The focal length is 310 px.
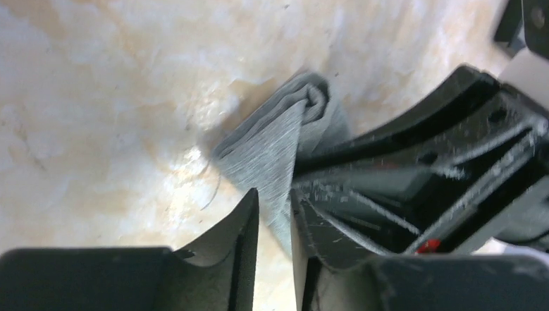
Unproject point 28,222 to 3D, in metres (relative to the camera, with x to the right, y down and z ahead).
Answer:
(-0.112, 0.030, 0.137)

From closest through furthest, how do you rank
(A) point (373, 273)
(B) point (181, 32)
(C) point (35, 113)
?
1. (A) point (373, 273)
2. (C) point (35, 113)
3. (B) point (181, 32)

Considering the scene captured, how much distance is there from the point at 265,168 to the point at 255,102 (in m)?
0.043

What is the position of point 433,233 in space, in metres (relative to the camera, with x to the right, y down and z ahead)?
(0.083, 0.040, 0.157)

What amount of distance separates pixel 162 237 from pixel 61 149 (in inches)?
2.87

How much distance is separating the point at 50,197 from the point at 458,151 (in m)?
0.188

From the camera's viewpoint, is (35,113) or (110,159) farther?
(110,159)

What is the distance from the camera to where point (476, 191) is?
14.2cm

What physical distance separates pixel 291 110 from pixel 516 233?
5.48 inches

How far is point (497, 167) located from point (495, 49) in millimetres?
287

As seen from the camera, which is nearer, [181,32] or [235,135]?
[181,32]

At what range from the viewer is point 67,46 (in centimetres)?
12.4

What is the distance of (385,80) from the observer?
0.248m

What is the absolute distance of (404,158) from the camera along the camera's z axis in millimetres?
155

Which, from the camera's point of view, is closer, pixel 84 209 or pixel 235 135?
pixel 84 209

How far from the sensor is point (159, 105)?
153mm

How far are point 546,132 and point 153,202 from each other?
0.189 meters

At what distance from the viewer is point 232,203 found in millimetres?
200

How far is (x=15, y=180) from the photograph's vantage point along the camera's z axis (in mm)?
129

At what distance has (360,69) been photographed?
22.8 centimetres

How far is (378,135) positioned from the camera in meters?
0.174

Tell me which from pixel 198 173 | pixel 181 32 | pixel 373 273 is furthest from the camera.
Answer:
pixel 198 173

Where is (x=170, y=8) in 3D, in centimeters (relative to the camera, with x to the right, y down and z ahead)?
(-4.8, -6.9, 14.2)
